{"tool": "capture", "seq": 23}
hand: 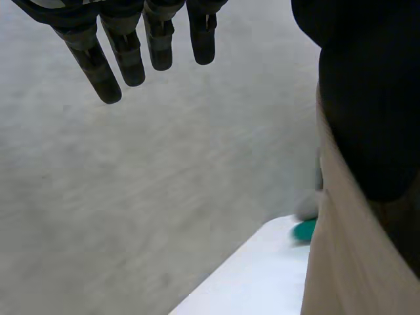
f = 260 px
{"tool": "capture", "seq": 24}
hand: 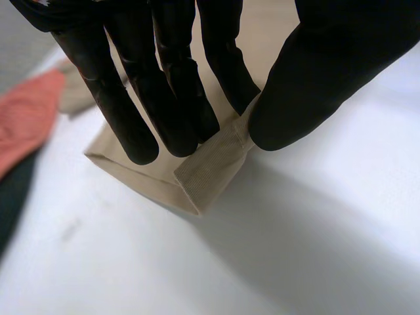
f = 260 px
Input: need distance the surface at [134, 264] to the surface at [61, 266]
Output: 95 mm
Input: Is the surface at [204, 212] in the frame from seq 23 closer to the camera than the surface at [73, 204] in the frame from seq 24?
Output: no
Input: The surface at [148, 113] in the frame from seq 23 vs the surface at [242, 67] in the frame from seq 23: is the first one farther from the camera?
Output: no
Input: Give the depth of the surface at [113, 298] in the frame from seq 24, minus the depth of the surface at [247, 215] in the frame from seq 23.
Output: -614 mm
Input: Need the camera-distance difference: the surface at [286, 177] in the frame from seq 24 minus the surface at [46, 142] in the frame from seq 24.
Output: -131 mm
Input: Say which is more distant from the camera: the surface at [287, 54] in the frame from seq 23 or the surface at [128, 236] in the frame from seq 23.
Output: the surface at [287, 54] in the frame from seq 23
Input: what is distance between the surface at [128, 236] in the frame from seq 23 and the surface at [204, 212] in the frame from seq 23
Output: 240 mm
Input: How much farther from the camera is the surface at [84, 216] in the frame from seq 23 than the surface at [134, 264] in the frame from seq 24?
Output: 312 mm
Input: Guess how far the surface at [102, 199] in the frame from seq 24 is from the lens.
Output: 330 mm
